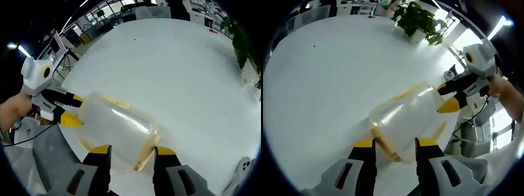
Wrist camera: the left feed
- Say the depth of the container near (118, 128).
a) 10.7 cm
b) 20.6 cm
c) 5.6 cm
d) 2.9 cm
- b
- Estimate the camera's range to the table near (175, 61).
a) 22.4 cm
b) 42.9 cm
- a
- Range to the point at (106, 77)?
a) 18.4 cm
b) 11.2 cm
c) 6.9 cm
d) 30.1 cm
- d
- Is the camera more than 600 cm away from the point at (94, 40)?
a) No
b) Yes
- a
